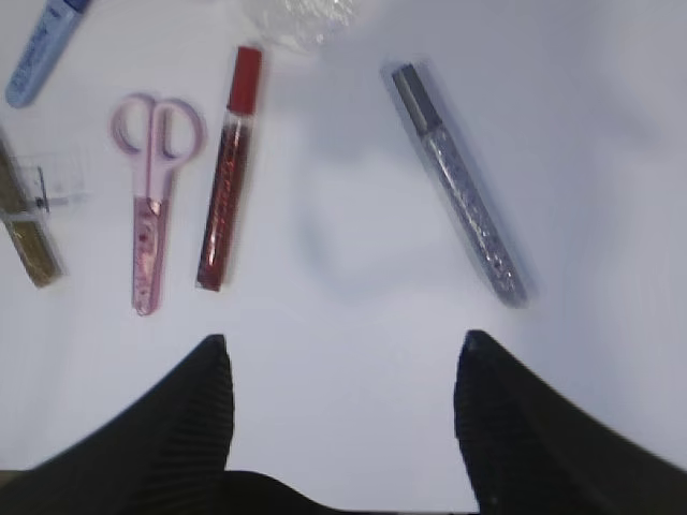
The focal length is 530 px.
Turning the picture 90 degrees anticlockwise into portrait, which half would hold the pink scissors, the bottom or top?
bottom
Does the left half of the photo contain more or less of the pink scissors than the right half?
more
